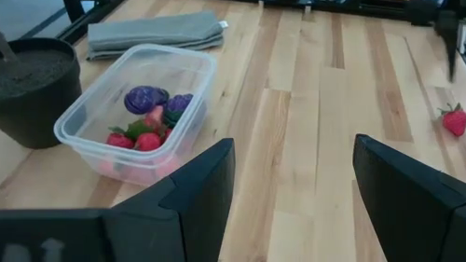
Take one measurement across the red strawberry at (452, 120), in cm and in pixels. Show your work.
True size ~ 3.5 cm
Endpoints: (444, 127), (465, 112)
Apparent size = sqrt((465 - 444)**2 + (127 - 112)**2) = 26 px
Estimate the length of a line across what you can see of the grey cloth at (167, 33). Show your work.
True size ~ 23.3 cm
Endpoints: (88, 43), (222, 27)
Apparent size = sqrt((222 - 88)**2 + (43 - 27)**2) = 135 px
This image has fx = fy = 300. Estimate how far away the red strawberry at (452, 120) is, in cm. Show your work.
Distance from the camera = focal length * true size / apparent size = 300 * 3.5 / 26 = 40.4 cm
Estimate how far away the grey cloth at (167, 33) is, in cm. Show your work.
Distance from the camera = focal length * true size / apparent size = 300 * 23.3 / 135 = 51.8 cm
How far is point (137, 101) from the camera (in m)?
0.377
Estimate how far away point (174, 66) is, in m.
0.411
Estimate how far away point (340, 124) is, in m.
0.434
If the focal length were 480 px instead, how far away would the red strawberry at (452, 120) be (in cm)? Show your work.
Distance from the camera = focal length * true size / apparent size = 480 * 3.5 / 26 = 64.6 cm
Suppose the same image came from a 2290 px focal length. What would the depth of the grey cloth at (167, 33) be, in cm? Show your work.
Distance from the camera = focal length * true size / apparent size = 2290 * 23.3 / 135 = 395.2 cm
